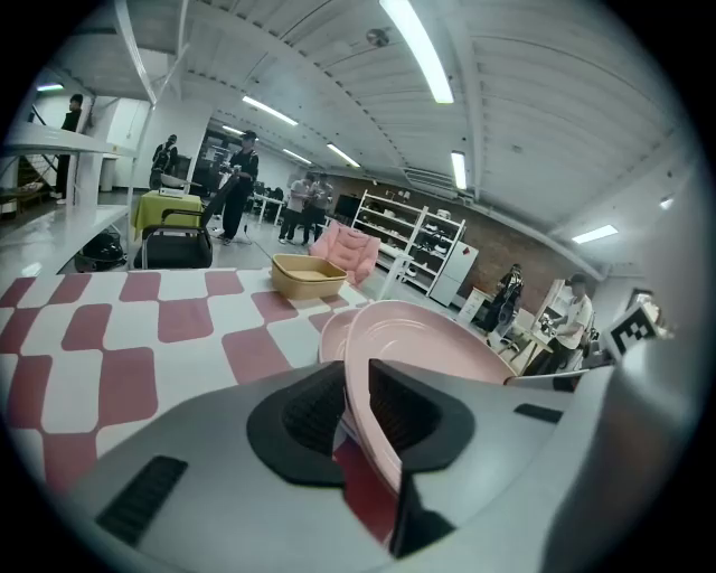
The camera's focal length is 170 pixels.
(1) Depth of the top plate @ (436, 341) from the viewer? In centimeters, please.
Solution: 19.1 cm
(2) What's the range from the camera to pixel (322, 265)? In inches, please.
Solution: 17.8 in
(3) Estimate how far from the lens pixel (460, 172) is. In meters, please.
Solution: 2.348 m
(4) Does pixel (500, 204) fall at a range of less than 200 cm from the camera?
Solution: No
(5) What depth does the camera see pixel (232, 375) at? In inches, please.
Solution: 5.5 in
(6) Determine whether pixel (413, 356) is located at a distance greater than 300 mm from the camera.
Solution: No
